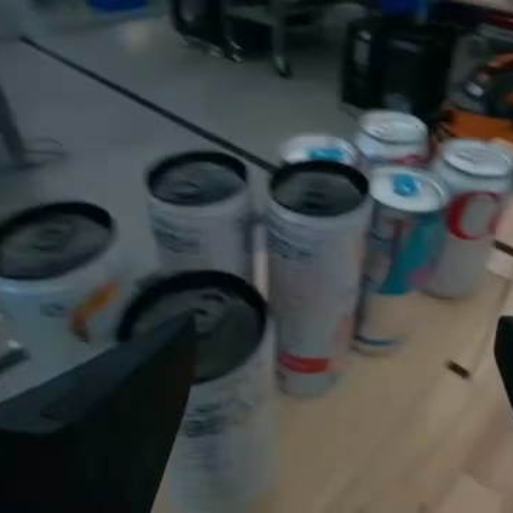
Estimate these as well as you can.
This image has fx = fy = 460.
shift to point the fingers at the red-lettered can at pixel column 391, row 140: Right 4.7 cm / up 2.1 cm.
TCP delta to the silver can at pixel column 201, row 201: Left 6.7 cm / up 0.6 cm / forward 12.6 cm.
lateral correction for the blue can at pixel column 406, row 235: Right.
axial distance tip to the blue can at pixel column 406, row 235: 17.0 cm.
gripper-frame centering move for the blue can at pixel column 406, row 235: Right 4.3 cm / down 2.5 cm.
